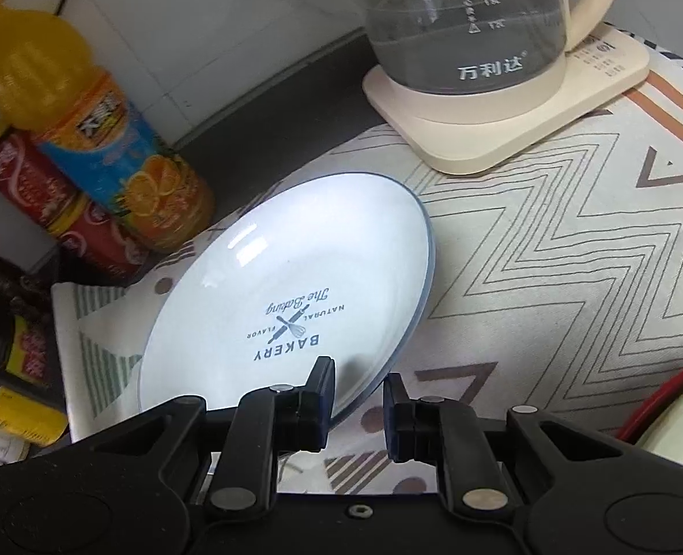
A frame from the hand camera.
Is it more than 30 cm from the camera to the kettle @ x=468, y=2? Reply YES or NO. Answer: NO
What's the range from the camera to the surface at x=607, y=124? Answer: 24.8 cm
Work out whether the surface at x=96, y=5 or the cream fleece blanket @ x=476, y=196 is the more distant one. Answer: I can't find the cream fleece blanket in this picture.
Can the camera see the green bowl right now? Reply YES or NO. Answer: NO
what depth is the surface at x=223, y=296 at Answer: 20.2 cm
